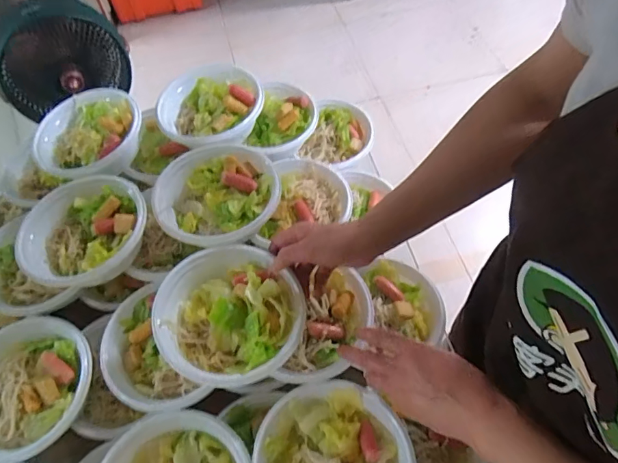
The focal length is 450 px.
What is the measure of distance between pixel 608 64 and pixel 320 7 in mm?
2322

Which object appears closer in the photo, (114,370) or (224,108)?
(114,370)

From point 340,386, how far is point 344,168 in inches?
15.39

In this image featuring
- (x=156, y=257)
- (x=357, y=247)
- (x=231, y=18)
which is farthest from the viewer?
(x=231, y=18)

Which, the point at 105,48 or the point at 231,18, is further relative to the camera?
the point at 231,18

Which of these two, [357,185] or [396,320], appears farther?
[357,185]

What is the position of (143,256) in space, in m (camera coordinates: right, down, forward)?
(-0.233, 0.035, 0.623)

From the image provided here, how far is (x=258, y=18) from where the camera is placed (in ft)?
7.459

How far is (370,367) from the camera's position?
0.475 m

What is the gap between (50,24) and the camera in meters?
0.787

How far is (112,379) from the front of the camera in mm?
528

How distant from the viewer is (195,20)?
218.4 centimetres

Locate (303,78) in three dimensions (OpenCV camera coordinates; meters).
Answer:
(-0.025, -0.709, 2.091)

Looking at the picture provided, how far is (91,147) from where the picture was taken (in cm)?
65.9

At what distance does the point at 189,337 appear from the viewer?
51.5 centimetres

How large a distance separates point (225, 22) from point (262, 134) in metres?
1.727

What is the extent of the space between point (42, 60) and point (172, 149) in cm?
31.5

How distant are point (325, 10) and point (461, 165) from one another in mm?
2089

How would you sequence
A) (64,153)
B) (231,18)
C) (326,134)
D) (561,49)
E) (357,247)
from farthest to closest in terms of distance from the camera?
(231,18)
(326,134)
(64,153)
(357,247)
(561,49)

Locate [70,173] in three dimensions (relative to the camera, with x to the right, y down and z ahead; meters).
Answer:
(-0.339, -0.083, 0.627)

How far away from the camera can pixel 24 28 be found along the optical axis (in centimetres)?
76.5

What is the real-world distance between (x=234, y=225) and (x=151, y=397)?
0.230m

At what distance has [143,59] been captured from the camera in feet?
6.516
